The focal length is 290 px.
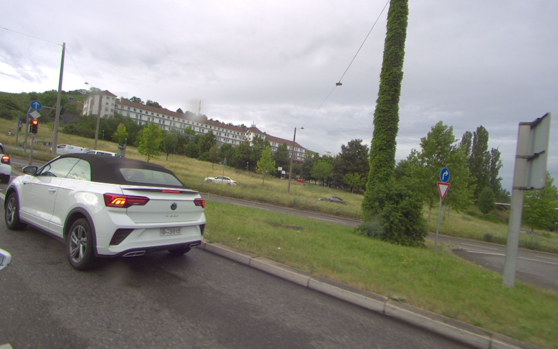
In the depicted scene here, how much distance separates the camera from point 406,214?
39.7 feet

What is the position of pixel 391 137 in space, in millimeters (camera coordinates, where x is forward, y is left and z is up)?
(12684, -4899, 1924)

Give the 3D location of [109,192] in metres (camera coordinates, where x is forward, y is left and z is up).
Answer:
(3.73, 2.22, -0.12)

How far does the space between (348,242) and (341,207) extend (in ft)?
64.2

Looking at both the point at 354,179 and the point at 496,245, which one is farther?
the point at 354,179

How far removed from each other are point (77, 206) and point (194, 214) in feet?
4.95

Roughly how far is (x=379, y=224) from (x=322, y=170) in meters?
58.8

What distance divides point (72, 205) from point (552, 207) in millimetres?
73382

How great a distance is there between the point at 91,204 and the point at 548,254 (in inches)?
1391

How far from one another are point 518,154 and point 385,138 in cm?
616

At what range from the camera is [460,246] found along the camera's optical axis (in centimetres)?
2011

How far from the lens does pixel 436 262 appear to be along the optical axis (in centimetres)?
772

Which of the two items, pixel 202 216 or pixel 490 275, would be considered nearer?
pixel 202 216

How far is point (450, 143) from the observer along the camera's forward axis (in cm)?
2863

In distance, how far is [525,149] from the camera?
21.9ft

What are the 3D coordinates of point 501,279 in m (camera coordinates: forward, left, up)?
(7.61, -5.87, -2.48)

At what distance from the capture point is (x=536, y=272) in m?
12.6

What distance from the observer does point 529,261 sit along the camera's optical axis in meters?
18.3

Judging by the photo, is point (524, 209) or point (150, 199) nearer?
point (150, 199)

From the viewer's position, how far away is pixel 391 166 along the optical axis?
12627 millimetres

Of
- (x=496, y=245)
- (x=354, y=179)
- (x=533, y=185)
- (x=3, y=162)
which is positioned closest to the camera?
(x=533, y=185)

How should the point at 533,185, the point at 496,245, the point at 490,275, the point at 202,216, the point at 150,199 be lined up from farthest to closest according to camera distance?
the point at 496,245, the point at 490,275, the point at 533,185, the point at 202,216, the point at 150,199

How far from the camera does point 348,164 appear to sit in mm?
79307
